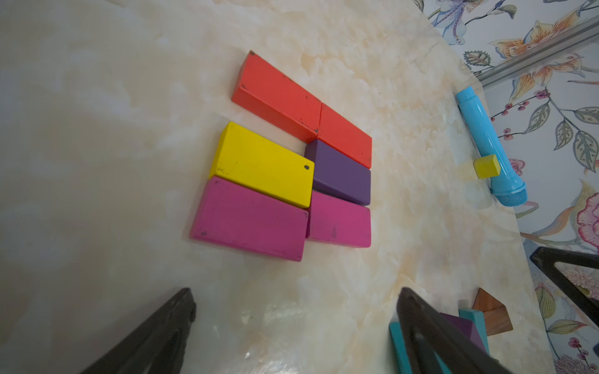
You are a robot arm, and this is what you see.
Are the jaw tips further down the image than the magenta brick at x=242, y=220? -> Yes
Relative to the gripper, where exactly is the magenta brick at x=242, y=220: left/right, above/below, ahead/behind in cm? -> Left by 2.7 centimetres / up by 2.5 centimetres / forward by 2.3 centimetres
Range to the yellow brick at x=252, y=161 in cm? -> 11.4 centimetres
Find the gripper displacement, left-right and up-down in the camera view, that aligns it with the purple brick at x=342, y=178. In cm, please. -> Right by 3.3 centimetres / up by 2.1 centimetres
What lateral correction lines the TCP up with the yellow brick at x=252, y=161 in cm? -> Left by 2.4 centimetres
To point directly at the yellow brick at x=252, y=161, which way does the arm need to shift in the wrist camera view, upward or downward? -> Up
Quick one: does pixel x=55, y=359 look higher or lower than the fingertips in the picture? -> Lower
